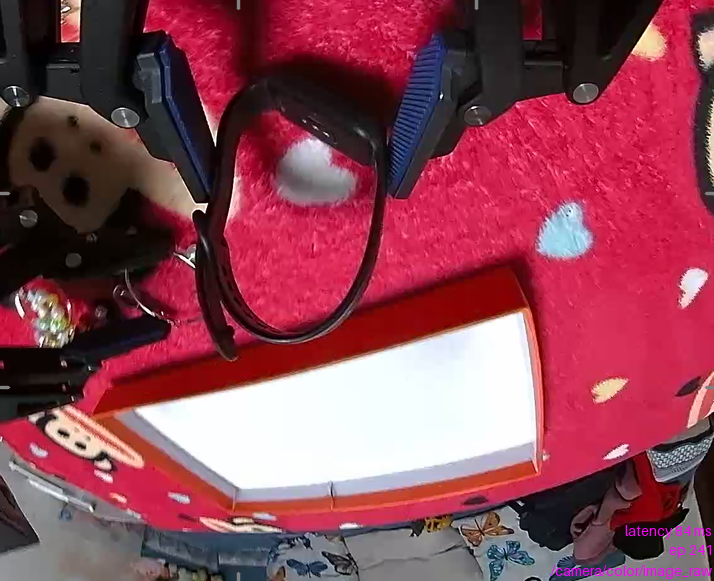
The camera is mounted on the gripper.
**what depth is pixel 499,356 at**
Approx. 21.6 centimetres.

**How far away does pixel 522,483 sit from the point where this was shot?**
Approx. 34.9 centimetres.

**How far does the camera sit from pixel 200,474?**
Approx. 32.0 centimetres.

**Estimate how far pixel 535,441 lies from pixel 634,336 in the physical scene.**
Approx. 11.3 centimetres.

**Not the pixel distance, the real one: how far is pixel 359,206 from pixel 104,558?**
Approx. 237.7 centimetres.

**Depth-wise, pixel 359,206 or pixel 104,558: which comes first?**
Pixel 359,206.

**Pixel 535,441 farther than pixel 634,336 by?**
Approx. 5.7 centimetres.

